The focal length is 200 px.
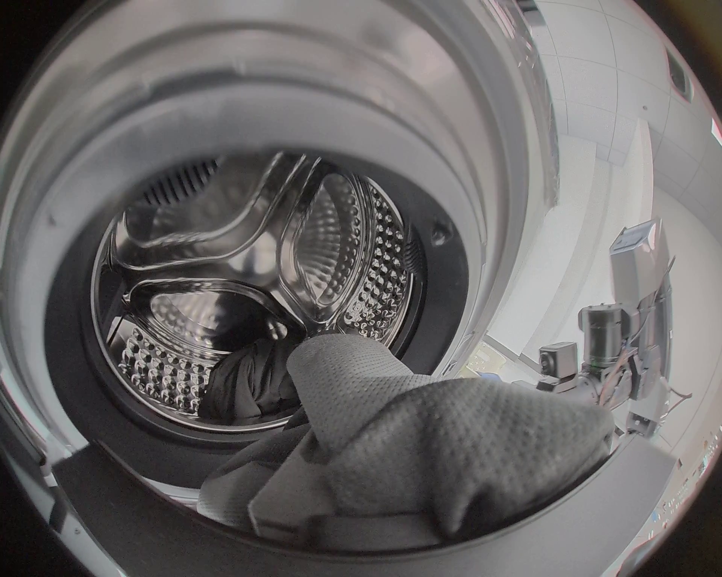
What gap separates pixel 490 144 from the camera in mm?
87

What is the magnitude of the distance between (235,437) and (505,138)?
37.0cm

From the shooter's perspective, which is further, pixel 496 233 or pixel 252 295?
pixel 252 295

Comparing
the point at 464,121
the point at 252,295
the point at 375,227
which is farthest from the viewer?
the point at 375,227

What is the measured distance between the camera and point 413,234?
0.510ft

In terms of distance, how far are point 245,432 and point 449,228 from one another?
29.3cm

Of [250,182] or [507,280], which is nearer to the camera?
[507,280]

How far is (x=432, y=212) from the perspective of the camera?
94 millimetres

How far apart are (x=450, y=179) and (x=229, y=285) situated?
35.6cm

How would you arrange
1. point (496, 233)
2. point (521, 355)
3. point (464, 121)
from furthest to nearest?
point (521, 355) > point (496, 233) > point (464, 121)

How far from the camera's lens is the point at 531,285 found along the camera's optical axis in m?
1.604

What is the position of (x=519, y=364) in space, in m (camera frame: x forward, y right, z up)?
(1.743, 1.799, -0.876)

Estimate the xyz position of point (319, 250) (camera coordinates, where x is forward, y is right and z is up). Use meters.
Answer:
(0.395, -0.086, 0.077)

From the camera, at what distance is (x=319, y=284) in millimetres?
439

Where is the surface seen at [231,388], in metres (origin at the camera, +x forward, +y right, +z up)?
(0.251, -0.203, -0.159)

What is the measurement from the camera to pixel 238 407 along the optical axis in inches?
9.11

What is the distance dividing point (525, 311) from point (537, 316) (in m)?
0.135

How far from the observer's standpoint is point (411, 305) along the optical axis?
22.7cm

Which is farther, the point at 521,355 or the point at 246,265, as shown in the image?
the point at 521,355

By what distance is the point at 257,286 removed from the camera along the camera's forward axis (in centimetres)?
33.0

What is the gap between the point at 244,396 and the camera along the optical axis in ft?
0.810

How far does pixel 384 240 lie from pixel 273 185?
23.9cm

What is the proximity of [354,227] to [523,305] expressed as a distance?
213.1 cm
